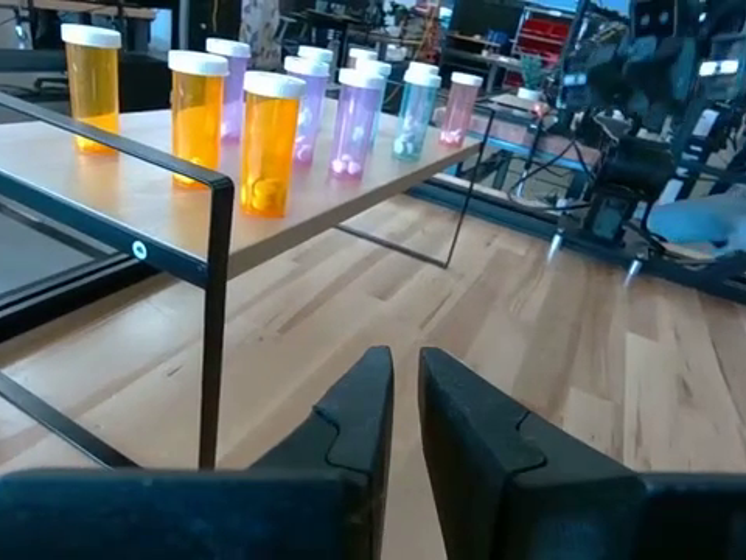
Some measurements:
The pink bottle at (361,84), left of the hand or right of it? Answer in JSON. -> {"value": "left"}
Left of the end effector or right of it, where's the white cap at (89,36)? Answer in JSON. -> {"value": "left"}
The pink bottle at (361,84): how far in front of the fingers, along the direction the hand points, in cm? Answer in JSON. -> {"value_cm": 21.1}
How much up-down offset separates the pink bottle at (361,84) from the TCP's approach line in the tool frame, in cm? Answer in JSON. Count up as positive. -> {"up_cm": 6.4}
